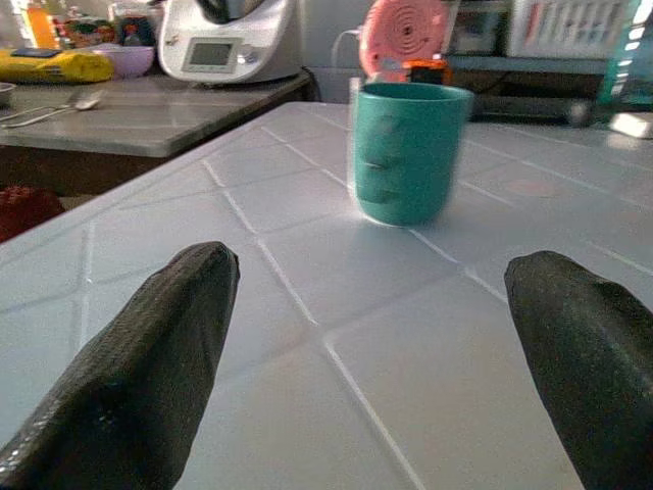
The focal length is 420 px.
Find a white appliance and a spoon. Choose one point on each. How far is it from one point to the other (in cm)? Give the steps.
White appliance: pixel (211, 43), depth ≈ 87.3 cm
Spoon: pixel (83, 101), depth ≈ 71.3 cm
Difference in the image plane ≈ 24.9 cm
Depth difference = 87.3 - 71.3 = 16.0 cm
Distance = sqrt(difference in the image plane^2 + depth difference^2) = sqrt(24.9^2 + 16.0^2) = 29.6 cm
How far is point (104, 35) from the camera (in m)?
1.090
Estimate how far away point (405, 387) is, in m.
0.179
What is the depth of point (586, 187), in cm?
39.7
